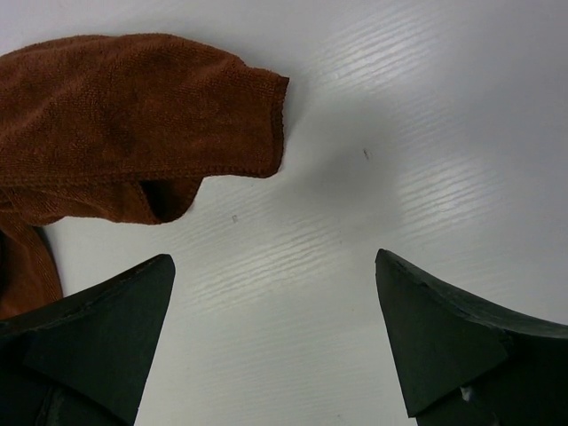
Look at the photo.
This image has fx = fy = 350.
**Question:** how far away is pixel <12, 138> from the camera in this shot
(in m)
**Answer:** 0.185 m

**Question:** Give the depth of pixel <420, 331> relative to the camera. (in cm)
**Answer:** 10.1 cm

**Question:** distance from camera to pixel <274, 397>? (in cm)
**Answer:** 26.5 cm

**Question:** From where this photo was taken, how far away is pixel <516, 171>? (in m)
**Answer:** 0.190 m

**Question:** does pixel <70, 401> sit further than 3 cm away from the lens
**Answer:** yes

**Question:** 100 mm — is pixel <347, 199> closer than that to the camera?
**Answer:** no

